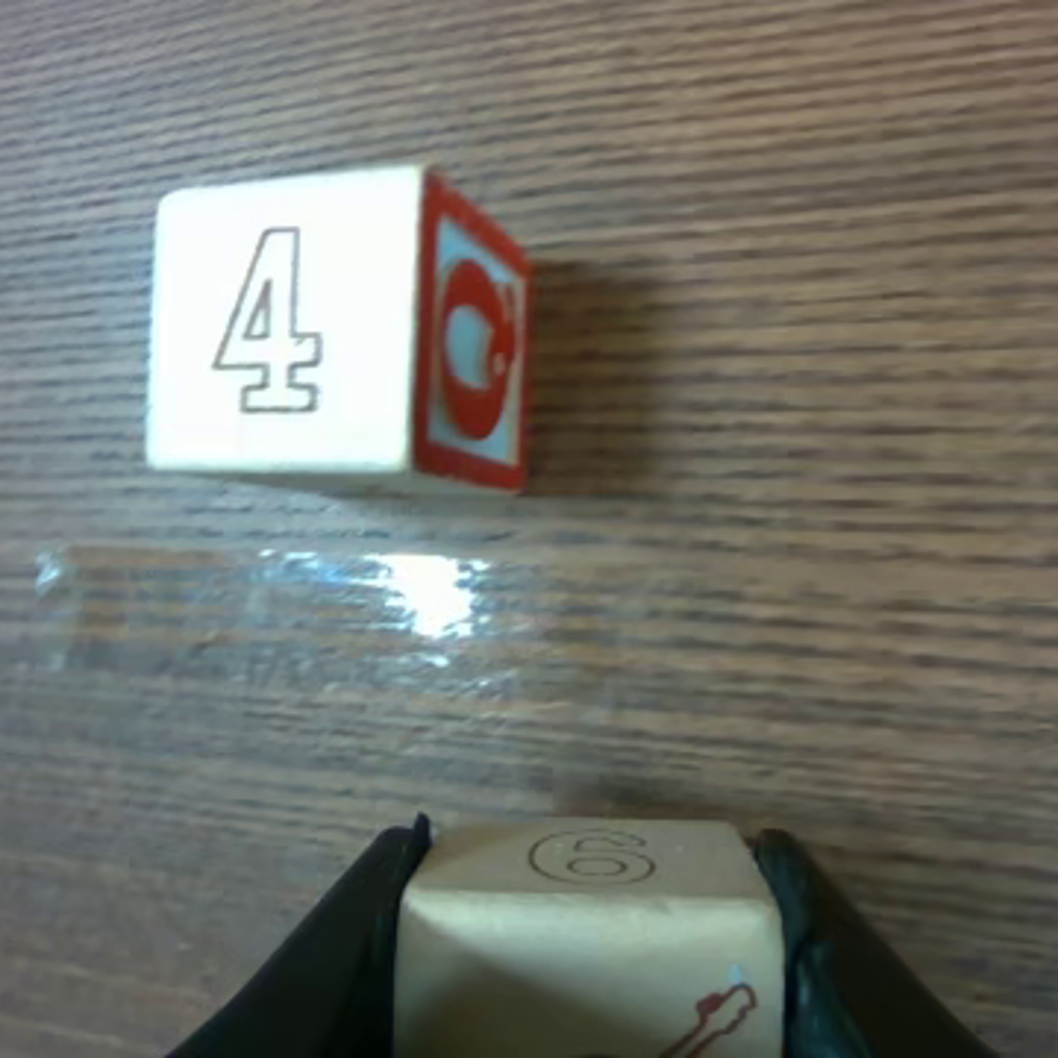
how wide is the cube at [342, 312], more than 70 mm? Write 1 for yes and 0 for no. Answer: 0
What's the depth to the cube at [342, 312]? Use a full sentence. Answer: The range from the camera to the cube at [342, 312] is 90 mm.
